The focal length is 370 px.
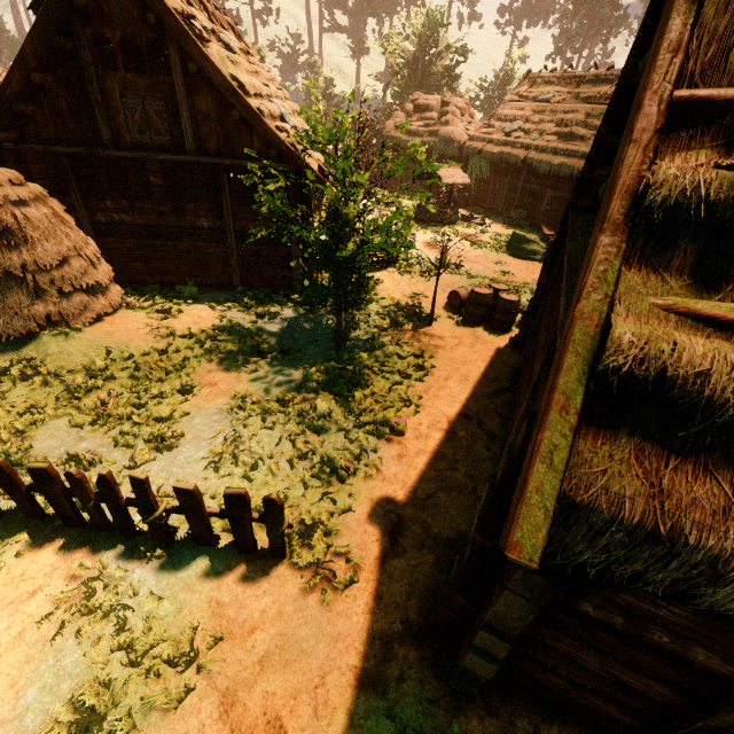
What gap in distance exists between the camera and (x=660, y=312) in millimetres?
2105

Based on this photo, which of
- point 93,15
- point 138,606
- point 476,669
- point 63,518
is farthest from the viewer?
point 93,15

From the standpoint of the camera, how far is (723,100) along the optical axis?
2.36 meters

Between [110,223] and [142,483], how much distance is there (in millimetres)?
9523

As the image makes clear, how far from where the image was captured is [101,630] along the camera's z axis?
423 cm

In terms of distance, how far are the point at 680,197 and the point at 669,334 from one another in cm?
86

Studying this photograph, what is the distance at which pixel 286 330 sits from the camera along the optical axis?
1011 centimetres

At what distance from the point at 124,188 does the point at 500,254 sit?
1463cm

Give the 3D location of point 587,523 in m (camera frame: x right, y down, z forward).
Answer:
(1.23, 0.87, 2.05)

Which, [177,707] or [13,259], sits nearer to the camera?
[177,707]

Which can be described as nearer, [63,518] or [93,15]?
[63,518]

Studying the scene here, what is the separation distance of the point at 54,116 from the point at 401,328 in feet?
34.6

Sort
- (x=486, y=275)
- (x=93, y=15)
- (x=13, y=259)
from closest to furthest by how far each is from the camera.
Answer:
(x=13, y=259)
(x=93, y=15)
(x=486, y=275)

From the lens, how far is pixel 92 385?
749 cm

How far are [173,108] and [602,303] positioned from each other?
11529 mm

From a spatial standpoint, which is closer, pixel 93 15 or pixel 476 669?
pixel 476 669

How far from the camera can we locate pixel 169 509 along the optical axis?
15.8 ft

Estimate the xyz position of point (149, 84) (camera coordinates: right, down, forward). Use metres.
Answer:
(-5.41, -7.04, 9.14)

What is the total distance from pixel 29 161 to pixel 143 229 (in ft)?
9.52

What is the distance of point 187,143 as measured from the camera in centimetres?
980

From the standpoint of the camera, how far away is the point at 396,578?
4941 millimetres

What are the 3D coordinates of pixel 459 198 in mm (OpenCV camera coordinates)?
(6289, -11445, 25000)

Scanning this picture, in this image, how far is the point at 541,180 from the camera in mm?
21141
